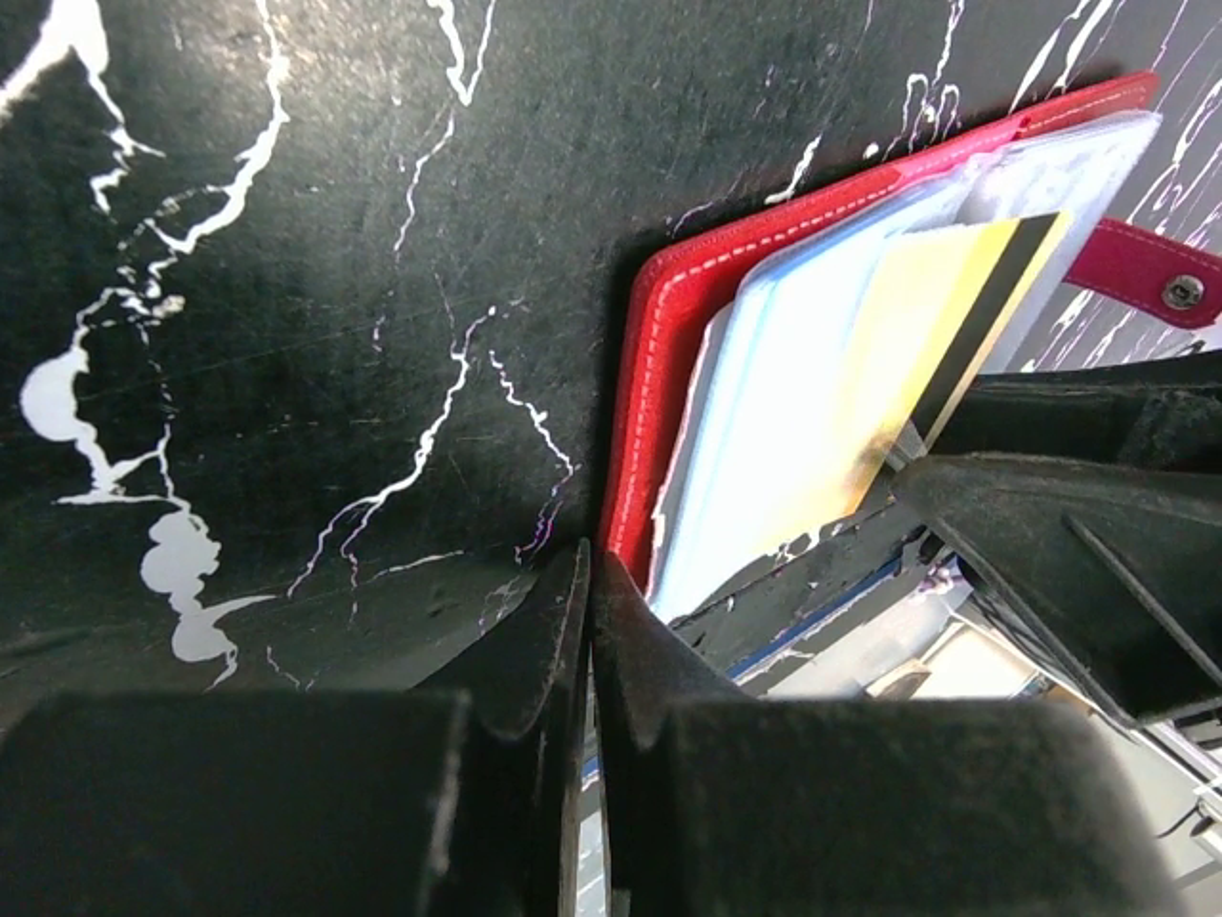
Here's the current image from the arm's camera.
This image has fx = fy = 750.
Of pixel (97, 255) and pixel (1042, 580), pixel (97, 255) is lower.
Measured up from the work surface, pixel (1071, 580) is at 6 cm.
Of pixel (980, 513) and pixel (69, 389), pixel (980, 513) is higher.
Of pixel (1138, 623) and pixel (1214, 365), pixel (1214, 365) is lower.
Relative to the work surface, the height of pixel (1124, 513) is 6 cm.
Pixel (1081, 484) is 5 cm above the work surface.
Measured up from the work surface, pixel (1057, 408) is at 4 cm.
